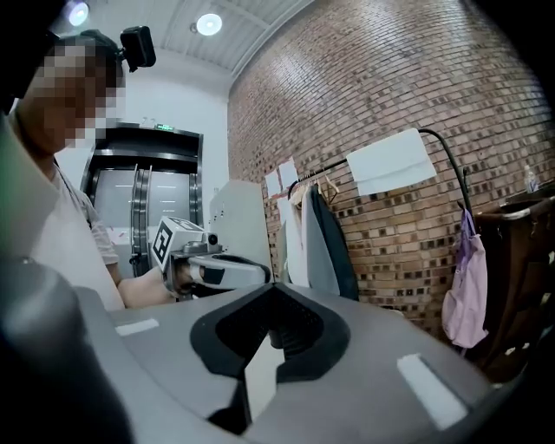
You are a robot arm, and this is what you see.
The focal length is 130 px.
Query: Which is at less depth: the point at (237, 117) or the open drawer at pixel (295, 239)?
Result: No open drawer in this image.
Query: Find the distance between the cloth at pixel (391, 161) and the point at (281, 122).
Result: Roughly 1.32 metres.
